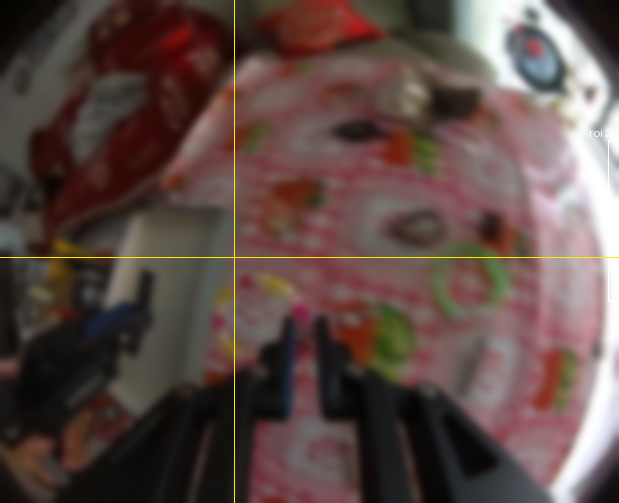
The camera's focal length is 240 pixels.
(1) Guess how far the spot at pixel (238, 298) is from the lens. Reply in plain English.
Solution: The distance between the lens and the spot at pixel (238, 298) is 25.7 cm.
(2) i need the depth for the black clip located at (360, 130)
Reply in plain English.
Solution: The camera is separated from the black clip located at (360, 130) by 28.2 cm.
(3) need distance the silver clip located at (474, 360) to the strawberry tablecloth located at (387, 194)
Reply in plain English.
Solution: distance from the silver clip located at (474, 360) to the strawberry tablecloth located at (387, 194) is roughly 20.2 cm
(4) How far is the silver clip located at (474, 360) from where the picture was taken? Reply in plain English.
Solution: The silver clip located at (474, 360) has a depth from the camera of 17.2 cm.
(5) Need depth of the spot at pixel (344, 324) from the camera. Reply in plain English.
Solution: From where the picture was taken, the spot at pixel (344, 324) is about 22.0 cm away.
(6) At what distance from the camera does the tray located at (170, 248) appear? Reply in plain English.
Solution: Along the camera's viewing axis, the tray located at (170, 248) is 30.7 cm out.
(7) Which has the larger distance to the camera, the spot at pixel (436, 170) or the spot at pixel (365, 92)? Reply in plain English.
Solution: Of the spot at pixel (436, 170) and the spot at pixel (365, 92), the one farther from the camera is the spot at pixel (365, 92).
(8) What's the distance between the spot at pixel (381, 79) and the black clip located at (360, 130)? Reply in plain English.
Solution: The 3D distance between the spot at pixel (381, 79) and the black clip located at (360, 130) comes to 18.5 cm.
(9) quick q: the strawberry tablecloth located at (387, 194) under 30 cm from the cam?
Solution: Yes
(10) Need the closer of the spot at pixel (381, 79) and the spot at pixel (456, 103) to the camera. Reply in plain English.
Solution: Comparing the spot at pixel (381, 79) with the spot at pixel (456, 103), the nearer to the camera is the spot at pixel (456, 103).
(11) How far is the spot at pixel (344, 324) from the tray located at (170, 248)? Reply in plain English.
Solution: The straight-line distance between the spot at pixel (344, 324) and the tray located at (170, 248) is 26.0 cm.
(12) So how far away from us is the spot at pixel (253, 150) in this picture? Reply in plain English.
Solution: The scene depth at the spot at pixel (253, 150) is 33.2 cm.
